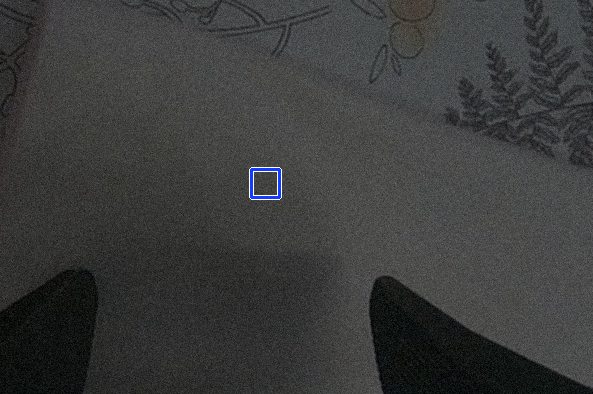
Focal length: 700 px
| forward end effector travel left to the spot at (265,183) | 26 mm. |
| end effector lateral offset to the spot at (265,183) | Right: 9 mm. |
